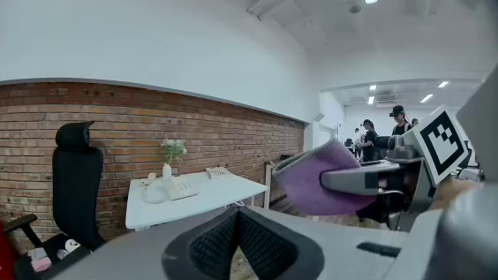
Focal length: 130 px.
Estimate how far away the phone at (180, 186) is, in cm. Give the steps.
Physical span: about 15.4 cm
Edges: (165, 190), (192, 184)
Span in the image = sqrt((192 - 165)^2 + (190 - 184)^2) = 28 px
Depth = focal length * physical span / span in the image = 130 * 15.4 / 28 = 71.5 cm
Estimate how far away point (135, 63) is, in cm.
70.0
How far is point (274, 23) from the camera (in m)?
1.746
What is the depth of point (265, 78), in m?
1.563
